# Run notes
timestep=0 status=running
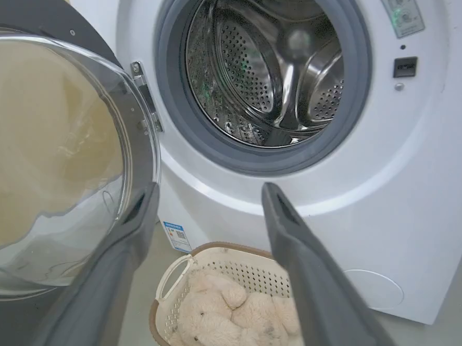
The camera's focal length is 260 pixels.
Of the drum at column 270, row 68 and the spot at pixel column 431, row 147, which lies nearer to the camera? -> the spot at pixel column 431, row 147
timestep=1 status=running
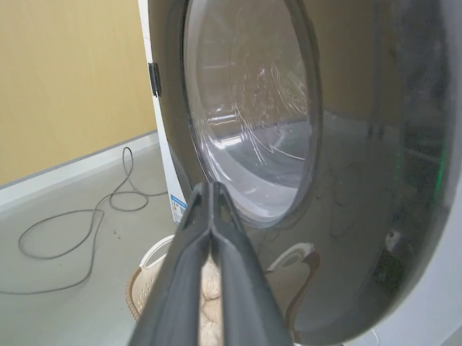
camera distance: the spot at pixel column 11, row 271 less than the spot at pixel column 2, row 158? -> yes
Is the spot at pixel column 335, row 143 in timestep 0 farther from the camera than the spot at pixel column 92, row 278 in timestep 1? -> no
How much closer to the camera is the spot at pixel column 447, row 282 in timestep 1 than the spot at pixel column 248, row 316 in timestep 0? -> 12.0 centimeters
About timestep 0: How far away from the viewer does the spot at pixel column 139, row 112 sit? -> 46.0 centimeters
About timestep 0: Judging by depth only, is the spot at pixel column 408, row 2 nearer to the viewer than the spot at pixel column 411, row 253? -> yes
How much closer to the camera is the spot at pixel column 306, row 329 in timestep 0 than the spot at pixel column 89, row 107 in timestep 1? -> 90.4 centimeters
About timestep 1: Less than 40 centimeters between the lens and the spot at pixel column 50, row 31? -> no
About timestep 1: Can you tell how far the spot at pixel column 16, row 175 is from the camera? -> 85.5 centimeters
